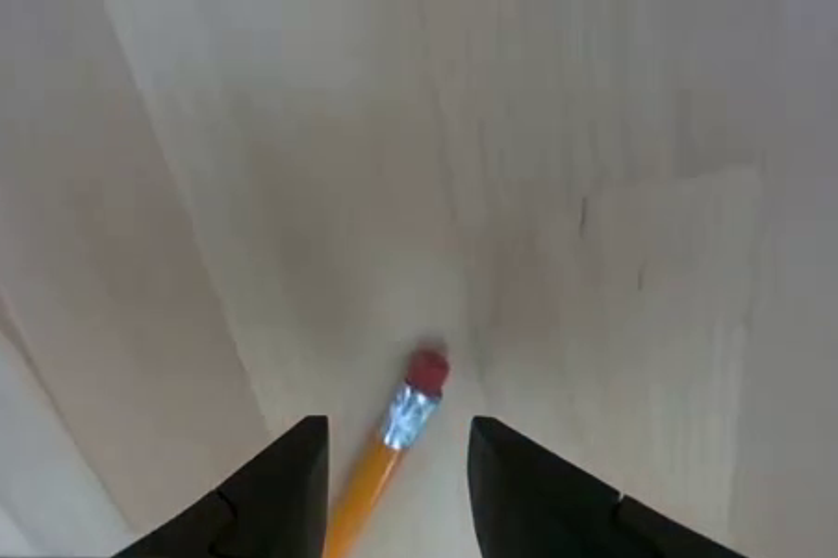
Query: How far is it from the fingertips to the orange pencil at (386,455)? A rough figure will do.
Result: It measures 2 cm.
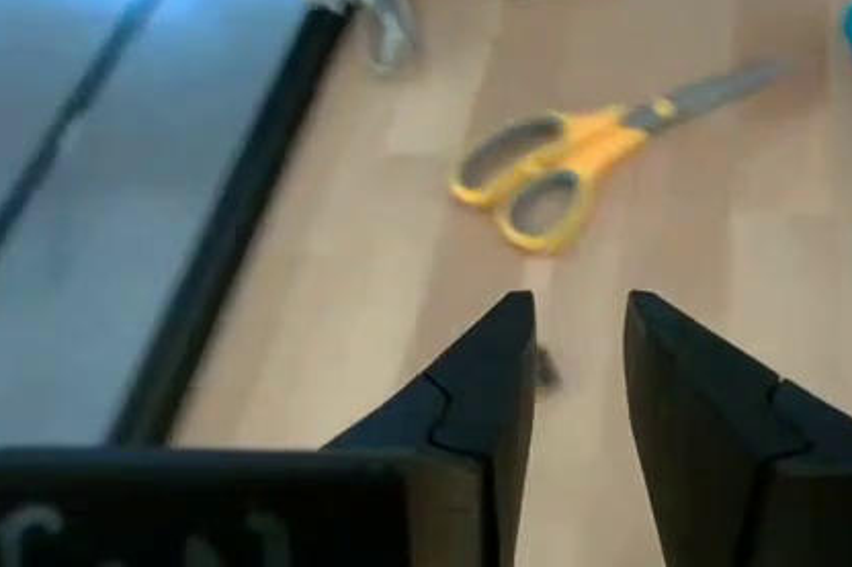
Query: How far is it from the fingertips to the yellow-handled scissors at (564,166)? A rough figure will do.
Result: It measures 23 cm.
